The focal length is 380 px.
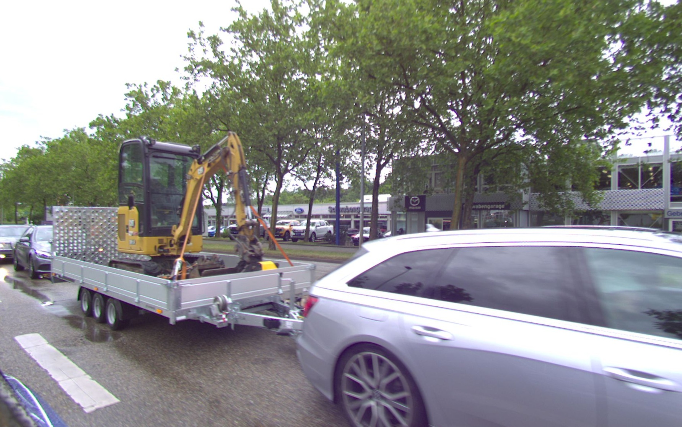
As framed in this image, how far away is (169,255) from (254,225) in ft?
6.73

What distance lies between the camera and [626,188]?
23224mm

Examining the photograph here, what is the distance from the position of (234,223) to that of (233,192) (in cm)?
39

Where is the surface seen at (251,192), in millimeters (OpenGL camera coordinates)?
(-1159, 259, -4940)

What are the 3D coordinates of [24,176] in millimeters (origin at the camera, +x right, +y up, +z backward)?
(-37039, 4191, -44891)

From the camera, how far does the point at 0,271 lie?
1325cm

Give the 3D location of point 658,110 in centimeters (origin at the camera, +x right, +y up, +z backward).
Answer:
(1092, 342, -1311)

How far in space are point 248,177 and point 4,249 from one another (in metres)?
14.9

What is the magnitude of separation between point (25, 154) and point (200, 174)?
52.9m

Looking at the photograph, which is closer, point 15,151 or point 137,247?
point 137,247

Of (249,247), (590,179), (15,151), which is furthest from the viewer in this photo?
(15,151)

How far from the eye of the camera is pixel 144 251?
5.86 m

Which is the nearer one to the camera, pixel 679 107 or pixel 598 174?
pixel 679 107

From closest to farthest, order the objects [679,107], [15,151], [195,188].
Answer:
1. [195,188]
2. [679,107]
3. [15,151]

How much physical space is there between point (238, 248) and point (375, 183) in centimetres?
2038

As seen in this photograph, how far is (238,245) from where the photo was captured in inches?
188

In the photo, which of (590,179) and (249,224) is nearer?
(249,224)

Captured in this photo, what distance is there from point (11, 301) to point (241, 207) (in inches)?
234

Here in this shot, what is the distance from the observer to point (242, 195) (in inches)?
189

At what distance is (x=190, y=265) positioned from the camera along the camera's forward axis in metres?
6.34

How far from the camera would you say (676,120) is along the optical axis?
13676 millimetres

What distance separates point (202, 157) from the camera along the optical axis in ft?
18.2

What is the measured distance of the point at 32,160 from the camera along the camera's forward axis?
151 ft
